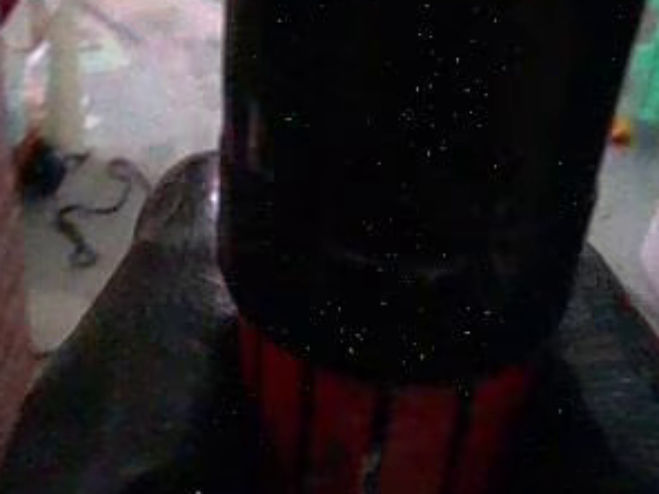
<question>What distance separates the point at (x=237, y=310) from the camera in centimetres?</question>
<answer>6.4</answer>
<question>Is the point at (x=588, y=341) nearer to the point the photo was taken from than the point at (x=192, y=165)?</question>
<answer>Yep.</answer>
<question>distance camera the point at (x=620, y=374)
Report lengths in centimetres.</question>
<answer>6.4</answer>
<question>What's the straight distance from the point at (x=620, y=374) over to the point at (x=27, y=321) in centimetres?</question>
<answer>99.7</answer>
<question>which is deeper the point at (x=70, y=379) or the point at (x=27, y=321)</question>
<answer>point at (x=27, y=321)</answer>
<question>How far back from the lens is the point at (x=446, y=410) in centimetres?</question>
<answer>6.2</answer>
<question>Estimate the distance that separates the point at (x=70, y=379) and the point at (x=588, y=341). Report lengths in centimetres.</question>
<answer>3.6</answer>
